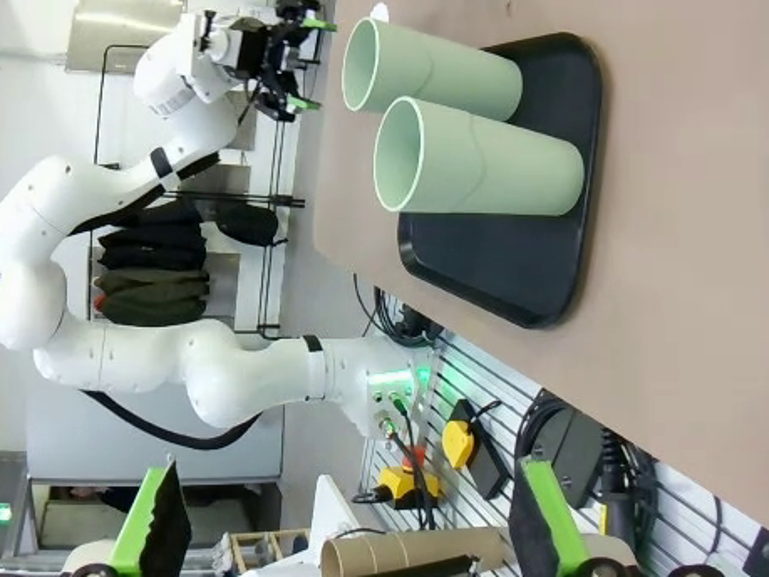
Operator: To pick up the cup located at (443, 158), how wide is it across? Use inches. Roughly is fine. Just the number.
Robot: 3
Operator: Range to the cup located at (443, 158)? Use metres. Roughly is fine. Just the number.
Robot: 0.41
